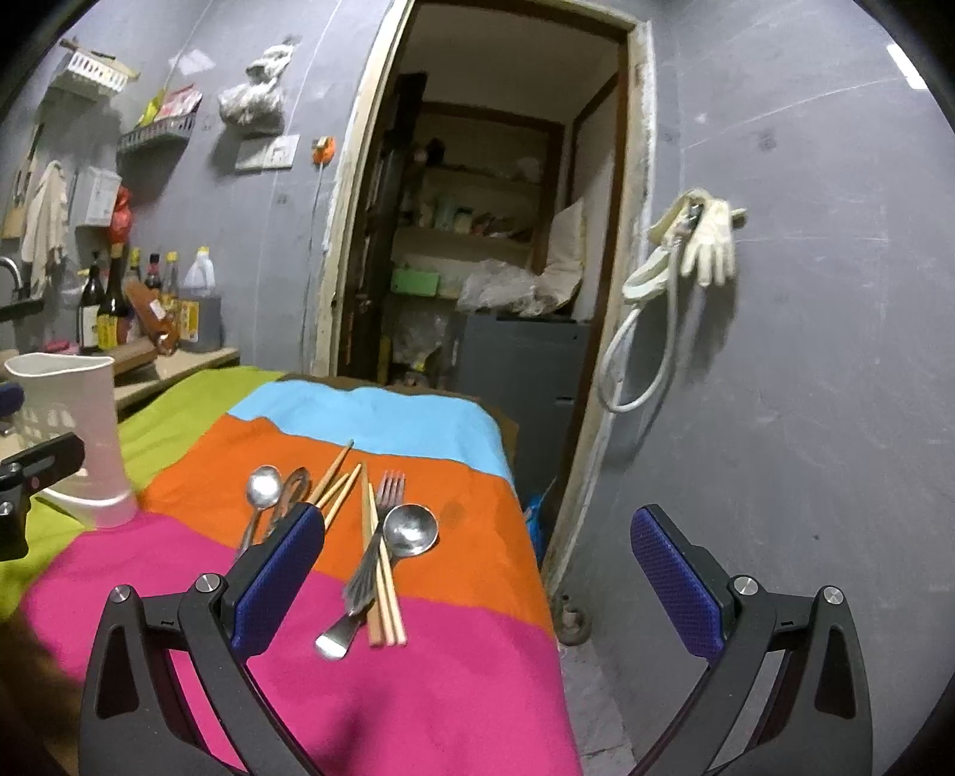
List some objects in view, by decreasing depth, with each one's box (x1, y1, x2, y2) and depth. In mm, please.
clear plastic bag: [457, 259, 554, 317]; 1317 mm
white hose: [597, 238, 682, 414]; 792 mm
white glove: [680, 198, 735, 288]; 545 mm
metal fork: [343, 472, 405, 615]; 329 mm
metal spoon: [236, 465, 283, 559]; 277 mm
metal spoon: [315, 504, 438, 660]; 269 mm
wooden chopstick: [379, 540, 407, 646]; 194 mm
wooden chopstick: [361, 466, 384, 647]; 181 mm

